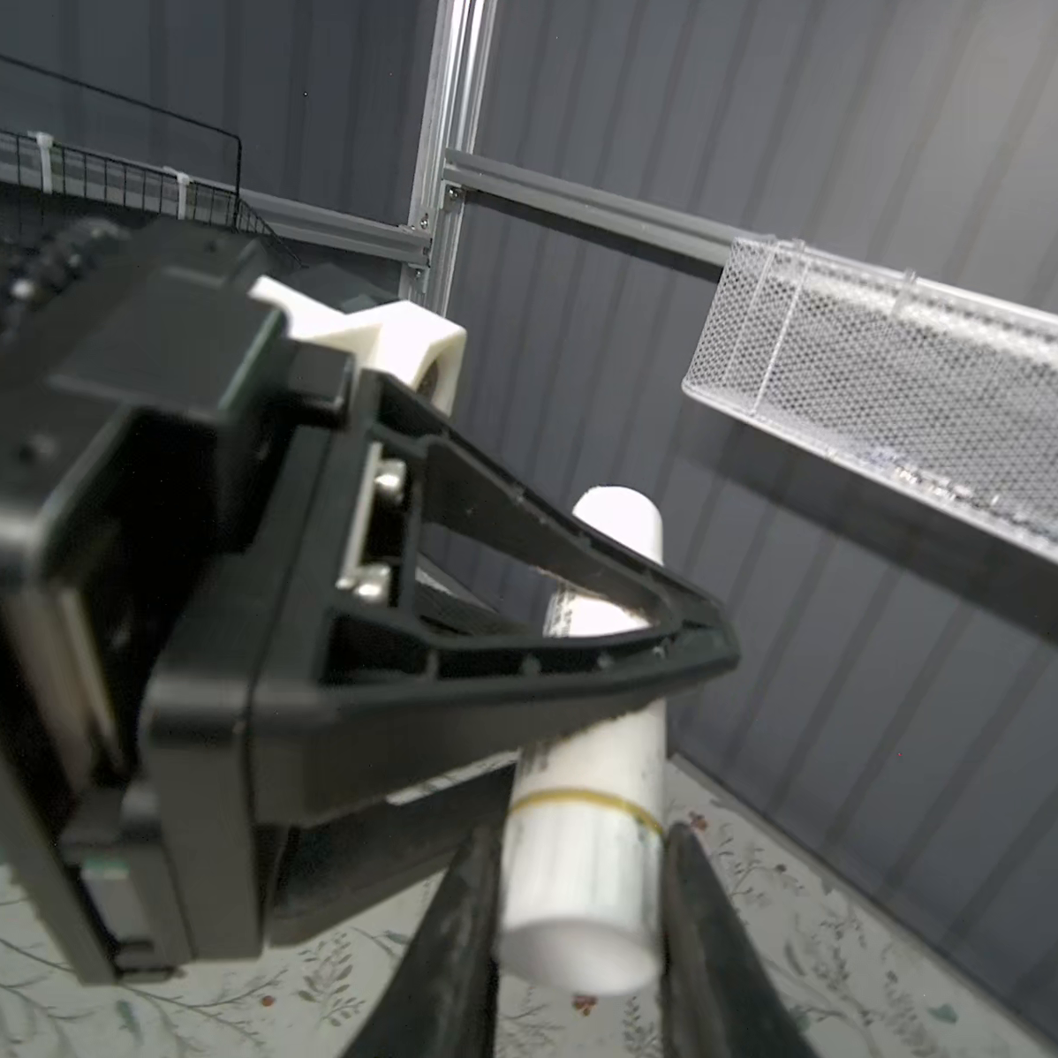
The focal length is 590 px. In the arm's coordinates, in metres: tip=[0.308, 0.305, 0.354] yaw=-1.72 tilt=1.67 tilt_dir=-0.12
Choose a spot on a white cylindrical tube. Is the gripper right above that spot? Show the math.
White cylindrical tube: at (586, 836)
Where the gripper would land: (575, 856)
Gap right in the image: about -0.002 m
Gap up in the image: about -0.008 m, ignoring height (the point only appears above the landing spot because of the viewpoint)
Image right, in the arm's axes = (cos(yaw), sin(yaw)) = (cos(-1.72), sin(-1.72)) = (-0.149, -0.989)
Image up, in the arm's axes = (-sin(yaw), cos(yaw)) = (0.989, -0.149)
Move = gap right * image right + gap up * image up = -0.002 * (-0.149, -0.989) + (-0.008) * (0.989, -0.149) = (-0.008, 0.003) m
Goal = tip + move = (0.308, 0.305) + (-0.008, 0.003) = (0.300, 0.308) m
Length of the move = sqrt((-0.008)^2 + 0.003^2) = 0.009 m
Lined up (within 0.02 m)? 0.009 < 0.02, so yes
